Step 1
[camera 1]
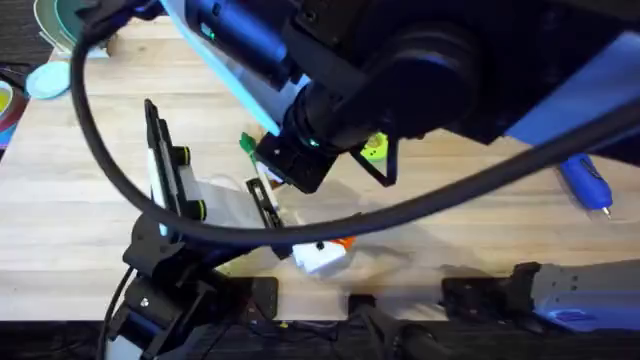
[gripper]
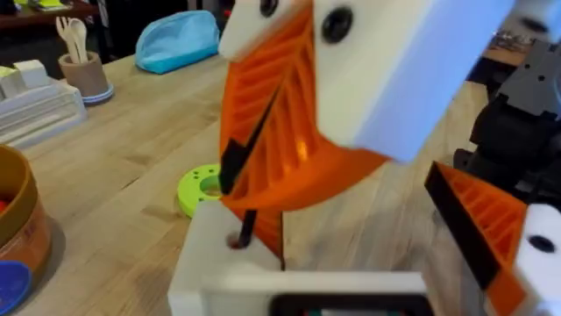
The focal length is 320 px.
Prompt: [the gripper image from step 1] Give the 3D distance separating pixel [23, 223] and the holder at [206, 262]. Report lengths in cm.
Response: ~21.8 cm

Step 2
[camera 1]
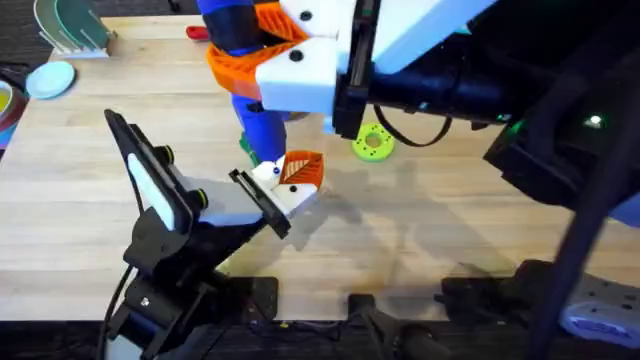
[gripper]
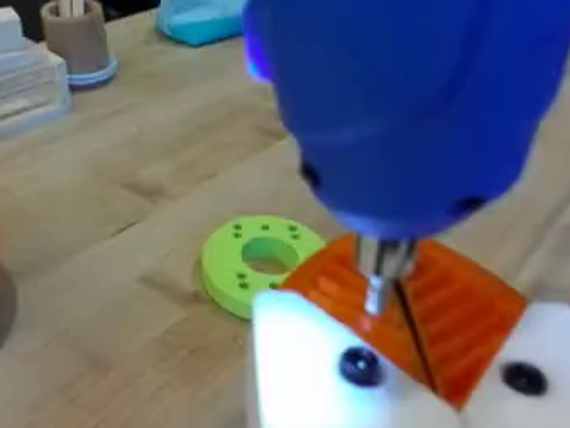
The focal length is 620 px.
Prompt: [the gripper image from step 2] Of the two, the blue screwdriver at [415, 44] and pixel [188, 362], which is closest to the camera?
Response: Pretty sure it's the blue screwdriver at [415, 44].

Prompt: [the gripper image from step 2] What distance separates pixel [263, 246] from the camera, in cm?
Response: I'd estimate 42.0 cm.

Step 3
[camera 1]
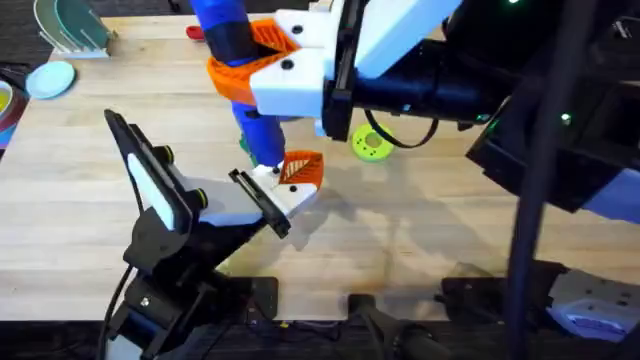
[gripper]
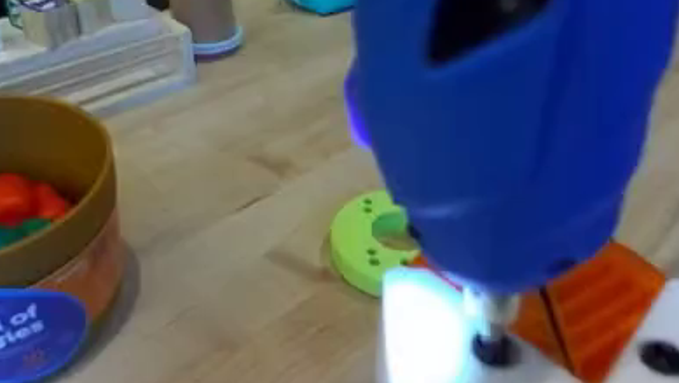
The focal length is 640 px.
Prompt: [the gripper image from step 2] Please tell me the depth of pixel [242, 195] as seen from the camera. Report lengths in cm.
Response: Close to 48.6 cm.

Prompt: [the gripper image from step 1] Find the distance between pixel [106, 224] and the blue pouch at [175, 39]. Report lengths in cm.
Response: It comes to 46.2 cm.

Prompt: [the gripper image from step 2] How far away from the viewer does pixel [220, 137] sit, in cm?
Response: The depth is 55.0 cm.

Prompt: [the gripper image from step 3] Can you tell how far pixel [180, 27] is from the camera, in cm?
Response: That's 54.7 cm.

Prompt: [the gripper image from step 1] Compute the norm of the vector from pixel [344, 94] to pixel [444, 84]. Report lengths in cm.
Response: Best guess: 2.9 cm.

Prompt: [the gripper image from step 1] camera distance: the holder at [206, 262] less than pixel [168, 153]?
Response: Yes.

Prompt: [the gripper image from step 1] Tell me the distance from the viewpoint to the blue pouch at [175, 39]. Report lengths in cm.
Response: It's 67.4 cm away.

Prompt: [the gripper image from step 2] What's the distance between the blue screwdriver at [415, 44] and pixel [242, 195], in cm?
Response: My estimate is 39.2 cm.

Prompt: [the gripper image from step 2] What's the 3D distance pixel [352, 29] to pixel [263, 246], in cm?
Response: Estimated: 32.4 cm.

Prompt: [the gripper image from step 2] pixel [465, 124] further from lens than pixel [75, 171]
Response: No.

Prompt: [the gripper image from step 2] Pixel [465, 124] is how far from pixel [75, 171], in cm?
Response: Roughly 42.5 cm in a straight line.

